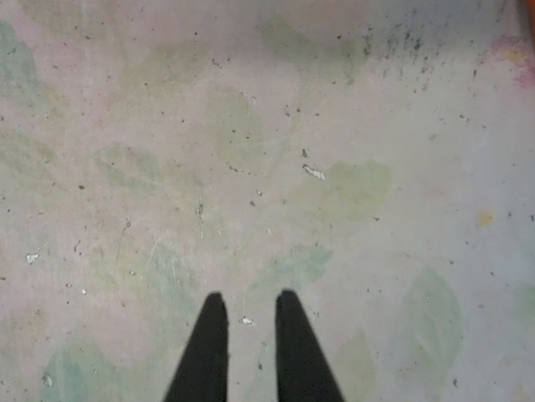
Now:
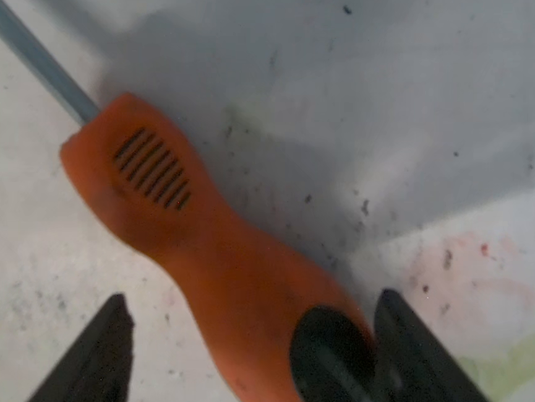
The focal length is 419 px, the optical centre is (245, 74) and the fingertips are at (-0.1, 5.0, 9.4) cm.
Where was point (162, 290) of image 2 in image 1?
[479, 51]
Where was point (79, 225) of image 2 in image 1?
out of view
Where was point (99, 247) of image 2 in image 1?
[455, 12]
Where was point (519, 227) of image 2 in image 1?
out of view
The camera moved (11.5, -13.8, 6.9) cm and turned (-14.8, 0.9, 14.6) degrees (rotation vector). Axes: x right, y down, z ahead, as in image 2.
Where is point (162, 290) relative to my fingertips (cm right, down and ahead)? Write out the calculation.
In image 1: (479, 51)
Lens distortion: small
With the camera's turn undone = (479, 51) rotated by (14.8, -0.9, -14.6) degrees = (458, -122)
Parallax in y = -122 − 290 = -412 px
Pixels from centre = -122 − 74 = -196 px
Depth = (focal length × move down − pixels from centre × move ahead) ÷ parallax = (419 × (-13.8) − (-196) × 6.9) ÷ (-412) = (-5782.2 − (-1352.4)) ÷ (-412) = -4429.8 ÷ (-412) = 10.8 cm
Right of the camera ≈ -2.2 cm
Down from the camera ≈ 5.2 cm
From the fingertips = (right, down, depth) − fingertips = (-2.2, 5.2, 10.8) − (-0.1, 5.0, 9.4) = (-2.1, 0.2, 1.4) cm
Would the fingertips close on that exact spot? maybe
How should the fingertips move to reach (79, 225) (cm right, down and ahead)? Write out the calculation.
In image 1: out of view, so can't triangulate
Estimated depth ≈ 10.6 cm
Right of the camera ≈ -4.2 cm
Down from the camera ≈ 3.6 cm
From the fingertips = (right, down, depth) − fingertips = (-4.2, 3.6, 10.6) − (-0.1, 5.0, 9.4) = (-4.1, -1.4, 1.2) cm
Would the fingertips close on that exact spot? no
